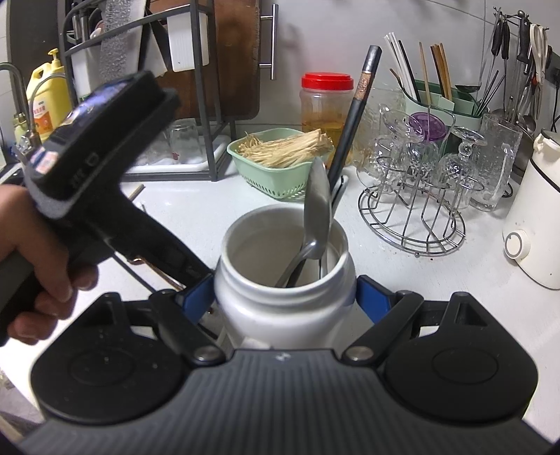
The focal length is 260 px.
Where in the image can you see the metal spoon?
(316, 213)

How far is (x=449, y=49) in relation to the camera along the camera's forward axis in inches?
14.37

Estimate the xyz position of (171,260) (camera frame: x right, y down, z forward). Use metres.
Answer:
(-0.063, 0.026, 0.134)

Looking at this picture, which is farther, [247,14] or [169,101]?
[247,14]

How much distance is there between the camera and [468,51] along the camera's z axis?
0.35 metres

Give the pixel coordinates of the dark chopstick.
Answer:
[354,116]

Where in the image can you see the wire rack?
(416, 217)

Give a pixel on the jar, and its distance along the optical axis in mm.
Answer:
(280, 308), 97 mm

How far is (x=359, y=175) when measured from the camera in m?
0.44

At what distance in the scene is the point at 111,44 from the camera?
0.970 ft

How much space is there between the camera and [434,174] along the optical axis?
32.8cm

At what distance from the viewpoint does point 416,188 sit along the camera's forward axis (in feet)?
1.16

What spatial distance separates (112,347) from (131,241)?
76 millimetres

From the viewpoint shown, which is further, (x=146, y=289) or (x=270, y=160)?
(x=270, y=160)

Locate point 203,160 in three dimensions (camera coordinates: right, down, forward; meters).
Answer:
(-0.153, -0.105, 0.476)

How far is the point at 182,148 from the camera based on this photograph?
0.45 m

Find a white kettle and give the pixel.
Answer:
(535, 224)

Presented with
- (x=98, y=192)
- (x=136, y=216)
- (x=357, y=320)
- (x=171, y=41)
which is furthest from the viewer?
(x=171, y=41)

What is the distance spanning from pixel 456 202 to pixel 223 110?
425 millimetres

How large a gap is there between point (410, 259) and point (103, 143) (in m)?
0.32

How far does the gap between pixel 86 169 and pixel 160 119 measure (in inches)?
1.57

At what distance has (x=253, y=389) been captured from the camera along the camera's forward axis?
4.5 centimetres
